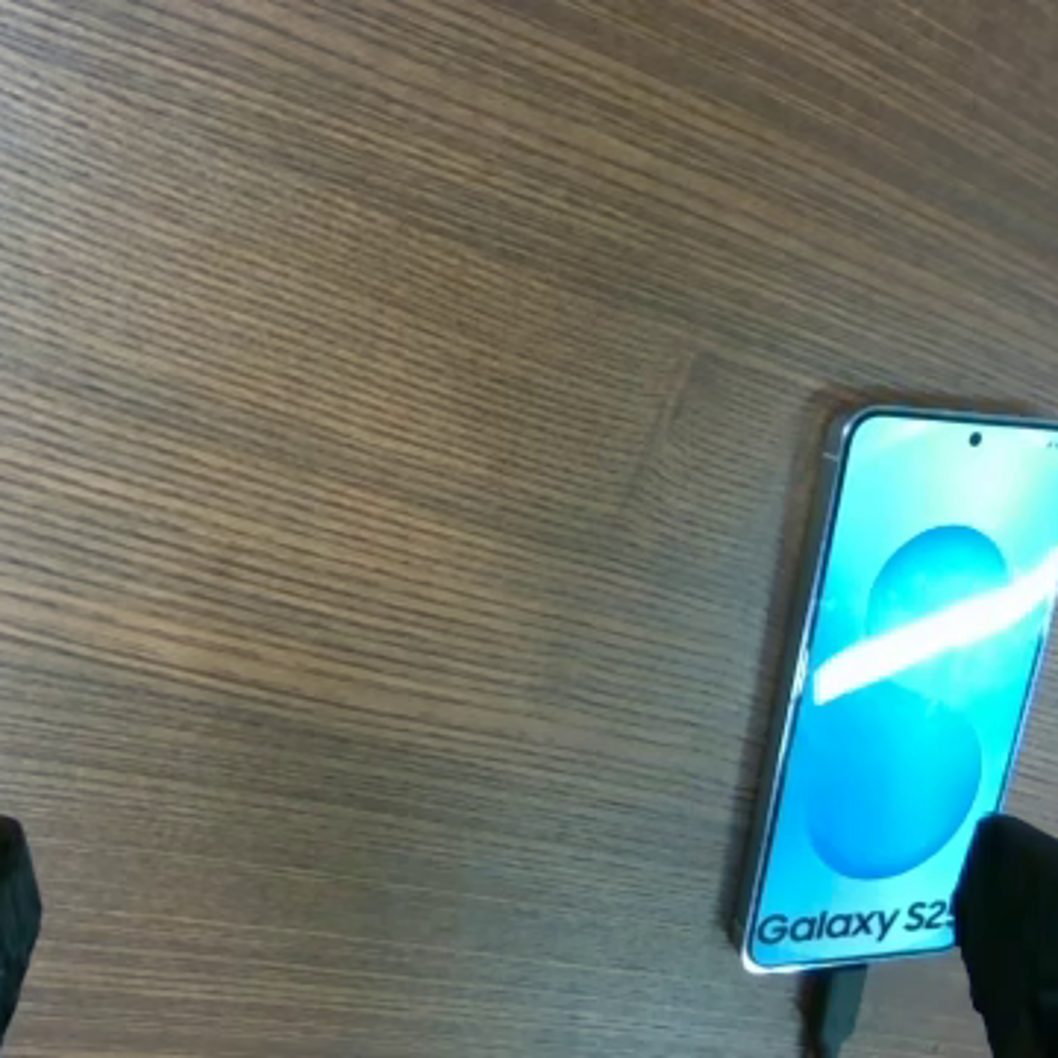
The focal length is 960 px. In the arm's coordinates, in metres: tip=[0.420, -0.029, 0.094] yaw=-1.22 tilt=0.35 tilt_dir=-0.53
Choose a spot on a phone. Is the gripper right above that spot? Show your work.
Phone: pixel (956, 483)
Spot straight below the gripper: (358, 576)
Error right in the picture ≈ 0.139 m
Error up in the picture ≈ 0.015 m
Picture right, in the arm's axes = (cos(yaw), sin(yaw)) = (cos(-1.22), sin(-1.22)) = (0.344, -0.939)
Picture up, in the arm's axes = (-sin(yaw), cos(yaw)) = (0.939, 0.344)
Move = error right × picture right + error up × picture up = 0.139 × (0.344, -0.939) + 0.015 × (0.939, 0.344) = (0.062, -0.125) m
Target = tip + move = (0.420, -0.029) + (0.062, -0.125) = (0.482, -0.154) m
Length of the move = √(0.062² + (-0.125)²) = 0.140 m
Lined up (within 0.02 m)? 0.140 ≥ 0.02, so no
